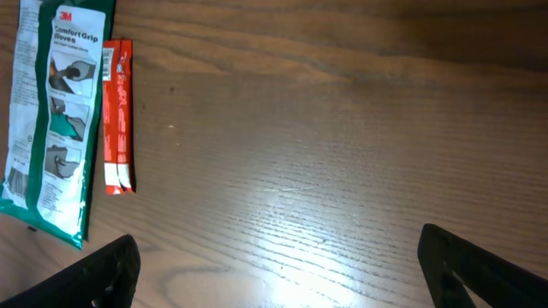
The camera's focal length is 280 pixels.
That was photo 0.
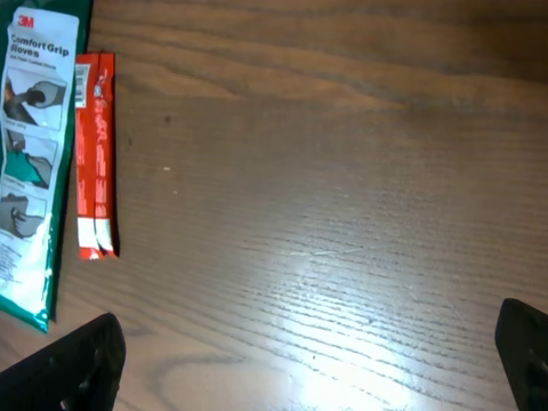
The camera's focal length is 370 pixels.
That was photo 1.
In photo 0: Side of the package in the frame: left.
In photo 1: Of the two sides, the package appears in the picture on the left.
